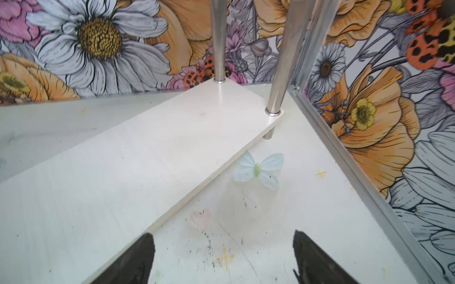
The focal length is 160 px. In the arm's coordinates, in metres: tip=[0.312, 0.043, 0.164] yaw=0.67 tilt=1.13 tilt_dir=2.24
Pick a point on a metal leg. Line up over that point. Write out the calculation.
Metal leg: pixel (217, 17)
Going straight down, the gripper lands at: (221, 266)
Offset right in the picture ≈ -0.007 m
Offset up in the picture ≈ 0.350 m
Picture right, in the arm's axes = (cos(yaw), sin(yaw)) = (cos(0.67), sin(0.67)) = (0.784, 0.621)
Picture up, in the arm's axes = (-sin(yaw), cos(yaw)) = (-0.621, 0.784)
Move = offset right · picture right + offset up · picture up = -0.007 · (0.784, 0.621) + 0.350 · (-0.621, 0.784) = (-0.223, 0.270) m
Goal = tip + move = (0.312, 0.043) + (-0.223, 0.270) = (0.089, 0.313) m
Length of the move = √((-0.223)² + 0.270²) = 0.350 m
Lined up to begin with (within 0.02 m)? 0.350 ≥ 0.02, so no
